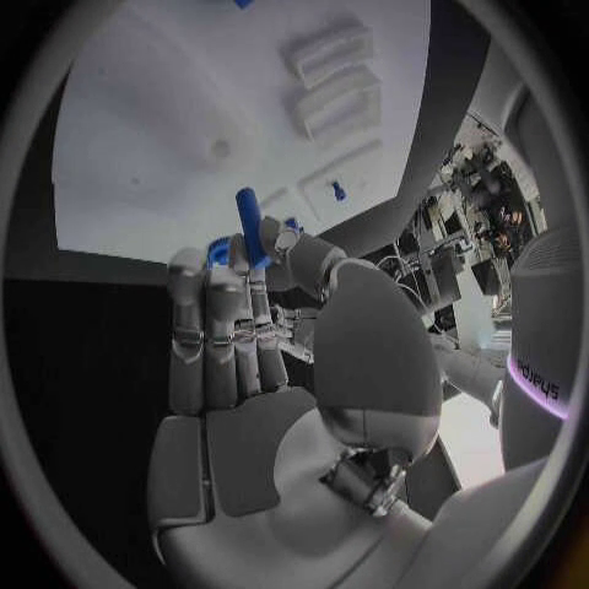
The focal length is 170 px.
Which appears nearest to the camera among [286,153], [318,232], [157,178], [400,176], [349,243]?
[157,178]

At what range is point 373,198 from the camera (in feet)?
0.847

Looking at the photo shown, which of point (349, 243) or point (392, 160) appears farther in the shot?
point (349, 243)

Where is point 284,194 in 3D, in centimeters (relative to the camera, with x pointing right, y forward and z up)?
(-0.8, 19.6, 10.1)

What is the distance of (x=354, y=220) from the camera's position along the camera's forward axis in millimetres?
330

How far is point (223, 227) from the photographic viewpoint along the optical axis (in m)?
0.215

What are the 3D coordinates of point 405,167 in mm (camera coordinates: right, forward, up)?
(185, 196, 162)

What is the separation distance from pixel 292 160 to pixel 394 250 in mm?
1272

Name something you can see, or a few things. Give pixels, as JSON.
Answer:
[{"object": "small blue peg", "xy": [250, 228]}]

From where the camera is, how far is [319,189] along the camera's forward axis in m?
0.199

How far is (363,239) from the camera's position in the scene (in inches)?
18.74

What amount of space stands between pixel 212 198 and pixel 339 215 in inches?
8.64

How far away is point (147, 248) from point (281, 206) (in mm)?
196

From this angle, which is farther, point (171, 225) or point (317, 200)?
point (317, 200)

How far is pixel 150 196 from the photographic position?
11.6 cm

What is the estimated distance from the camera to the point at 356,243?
48.4 cm

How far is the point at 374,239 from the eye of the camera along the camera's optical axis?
50.5 cm

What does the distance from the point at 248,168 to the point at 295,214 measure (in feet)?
0.357
